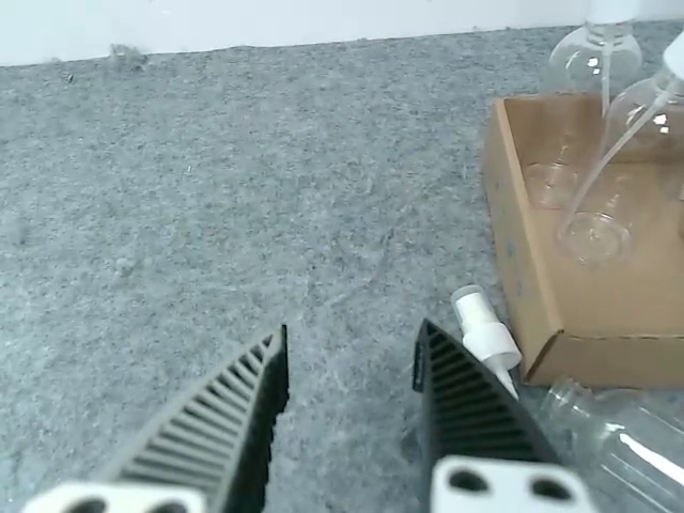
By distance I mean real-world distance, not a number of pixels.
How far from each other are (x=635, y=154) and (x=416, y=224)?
0.146m

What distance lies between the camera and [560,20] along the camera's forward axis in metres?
0.421

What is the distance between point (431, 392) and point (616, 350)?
0.128 m

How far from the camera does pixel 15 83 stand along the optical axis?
42.1cm

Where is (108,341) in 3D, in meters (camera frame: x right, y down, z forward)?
(-0.123, 0.044, 0.256)

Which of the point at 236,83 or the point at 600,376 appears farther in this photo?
the point at 236,83

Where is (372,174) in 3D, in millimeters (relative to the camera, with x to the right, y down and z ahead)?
(21, -56, 323)

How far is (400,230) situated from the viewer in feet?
0.954

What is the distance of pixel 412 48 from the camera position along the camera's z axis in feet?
1.366

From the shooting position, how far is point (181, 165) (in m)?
0.340

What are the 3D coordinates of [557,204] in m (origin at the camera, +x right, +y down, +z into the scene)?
(0.131, -0.033, 0.293)

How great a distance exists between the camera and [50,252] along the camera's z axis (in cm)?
29.9

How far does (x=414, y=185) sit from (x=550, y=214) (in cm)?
8.4

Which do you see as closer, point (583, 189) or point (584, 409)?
point (584, 409)

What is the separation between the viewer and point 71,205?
0.323 meters

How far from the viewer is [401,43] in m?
0.422

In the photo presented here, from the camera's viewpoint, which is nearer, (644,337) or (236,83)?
(644,337)

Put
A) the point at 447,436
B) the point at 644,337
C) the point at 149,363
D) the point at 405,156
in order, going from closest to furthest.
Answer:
the point at 447,436
the point at 644,337
the point at 149,363
the point at 405,156

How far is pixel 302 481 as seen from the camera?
20.8 cm

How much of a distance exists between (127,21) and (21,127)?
12.6 centimetres

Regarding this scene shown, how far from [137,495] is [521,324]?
19.4 centimetres

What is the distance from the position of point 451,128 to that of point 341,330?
180 mm

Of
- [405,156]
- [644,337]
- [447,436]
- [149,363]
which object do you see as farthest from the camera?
[405,156]
